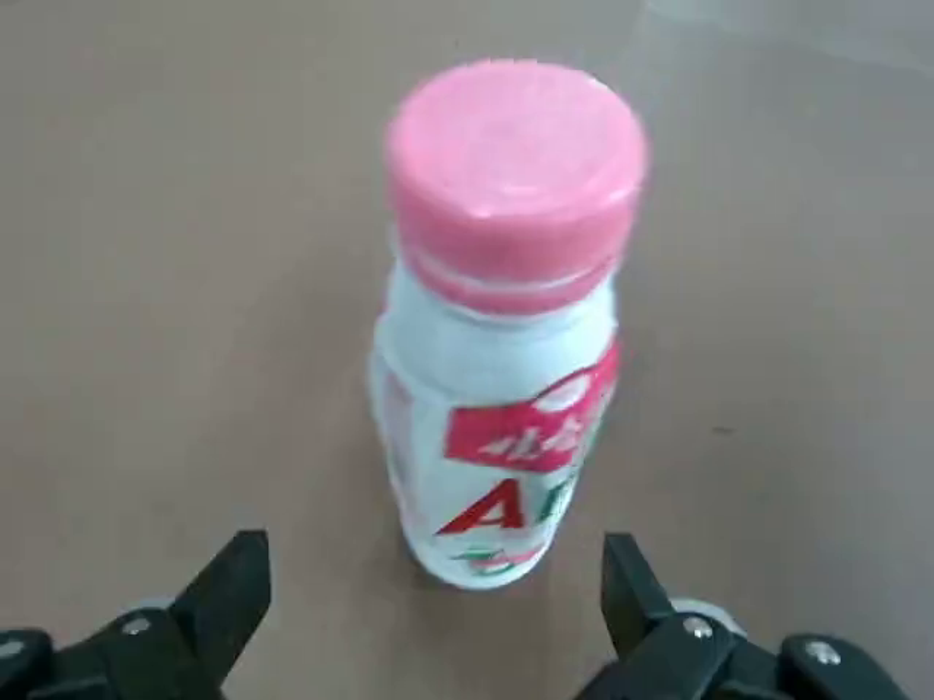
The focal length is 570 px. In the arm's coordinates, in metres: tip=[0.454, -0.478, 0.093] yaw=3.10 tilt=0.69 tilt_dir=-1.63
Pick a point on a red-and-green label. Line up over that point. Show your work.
Red-and-green label: pixel (504, 439)
Going straight down, the gripper lands at: (450, 600)
Offset right in the picture ≈ 0.015 m
Offset up in the picture ≈ 0.009 m
Picture right, in the arm's axes = (cos(yaw), sin(yaw)) = (cos(3.10), sin(3.10)) = (-0.999, 0.042)
Picture up, in the arm's axes = (-sin(yaw), cos(yaw)) = (-0.042, -0.999)
Move = offset right * picture right + offset up * picture up = 0.015 * (-0.999, 0.042) + 0.009 * (-0.042, -0.999) = (-0.015, -0.008) m
Goal = tip + move = (0.454, -0.478) + (-0.015, -0.008) = (0.439, -0.486) m
Length of the move = sqrt((-0.015)^2 + (-0.008)^2) = 0.017 m
Lined up to begin with (within 0.02 m)? 0.017 < 0.02, so yes
